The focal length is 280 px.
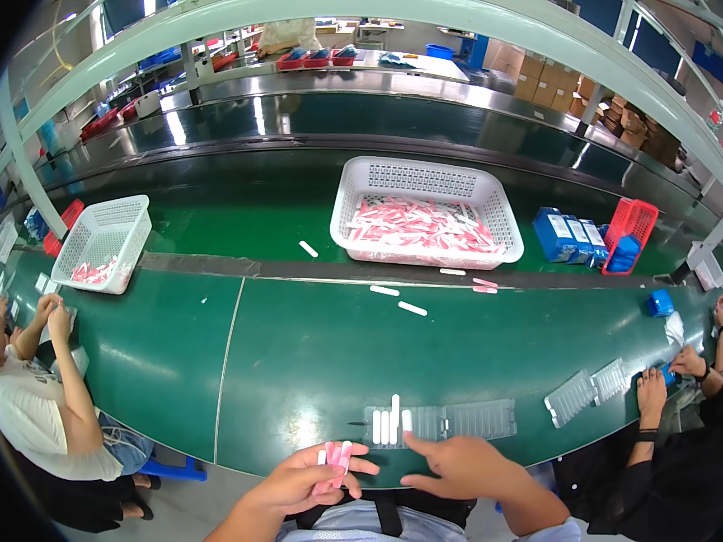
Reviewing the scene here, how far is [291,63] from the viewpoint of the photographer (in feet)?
4.191

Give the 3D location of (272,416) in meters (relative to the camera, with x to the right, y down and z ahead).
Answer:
(-0.138, 0.220, 0.367)

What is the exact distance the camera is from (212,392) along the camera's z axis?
0.380m

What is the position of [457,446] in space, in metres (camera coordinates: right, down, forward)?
(0.111, 0.216, 0.277)

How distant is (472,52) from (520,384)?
518.4cm

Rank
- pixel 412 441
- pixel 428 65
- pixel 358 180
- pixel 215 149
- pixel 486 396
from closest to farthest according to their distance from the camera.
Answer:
1. pixel 412 441
2. pixel 486 396
3. pixel 358 180
4. pixel 215 149
5. pixel 428 65

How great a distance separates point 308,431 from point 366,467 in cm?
11.7

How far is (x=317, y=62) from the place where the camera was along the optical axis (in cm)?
128.0

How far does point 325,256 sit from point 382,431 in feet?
1.098

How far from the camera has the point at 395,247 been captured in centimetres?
50.5

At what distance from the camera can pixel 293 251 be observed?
53.8 centimetres

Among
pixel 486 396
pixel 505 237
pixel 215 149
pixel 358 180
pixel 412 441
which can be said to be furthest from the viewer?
pixel 215 149

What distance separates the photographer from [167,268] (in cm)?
50.7

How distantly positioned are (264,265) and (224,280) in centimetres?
8.6

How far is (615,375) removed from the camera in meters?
0.373

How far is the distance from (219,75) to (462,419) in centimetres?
197.2

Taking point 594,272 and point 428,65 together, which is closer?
point 594,272

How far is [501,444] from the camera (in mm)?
330

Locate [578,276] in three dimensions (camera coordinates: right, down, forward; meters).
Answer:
(0.524, 0.020, 0.526)

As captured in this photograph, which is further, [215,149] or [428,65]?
[428,65]

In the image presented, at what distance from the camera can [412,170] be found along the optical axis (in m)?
0.613

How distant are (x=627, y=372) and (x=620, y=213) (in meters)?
0.397
